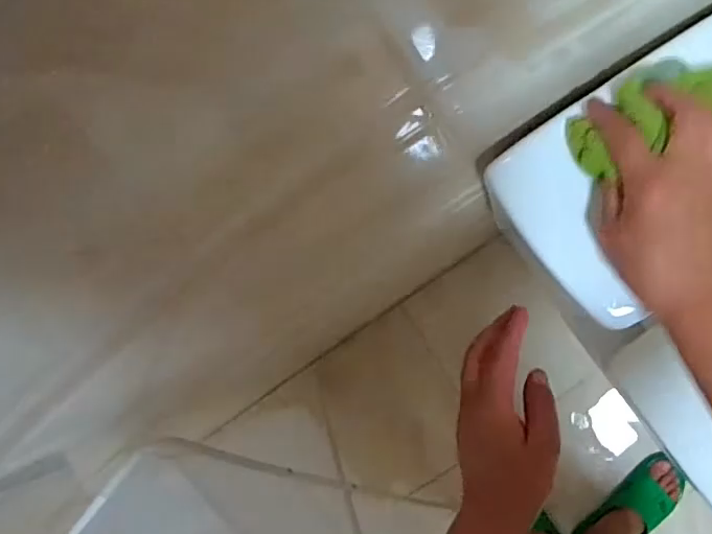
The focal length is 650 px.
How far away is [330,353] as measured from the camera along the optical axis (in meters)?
1.114

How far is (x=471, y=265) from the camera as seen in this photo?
1.068 metres

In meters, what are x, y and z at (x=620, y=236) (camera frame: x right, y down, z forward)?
(0.159, -0.018, 0.366)

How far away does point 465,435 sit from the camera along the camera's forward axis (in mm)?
408

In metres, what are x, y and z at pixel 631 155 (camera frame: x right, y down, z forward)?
(0.165, -0.067, 0.359)

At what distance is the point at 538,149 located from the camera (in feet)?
1.370

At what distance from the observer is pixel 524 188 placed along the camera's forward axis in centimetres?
42.1

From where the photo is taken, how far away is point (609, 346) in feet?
2.200

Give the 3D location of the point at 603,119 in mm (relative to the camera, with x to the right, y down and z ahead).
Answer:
(155, -94, 379)

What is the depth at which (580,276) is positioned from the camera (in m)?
0.416

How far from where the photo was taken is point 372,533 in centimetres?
107.8

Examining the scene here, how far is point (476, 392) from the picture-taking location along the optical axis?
1.358 ft
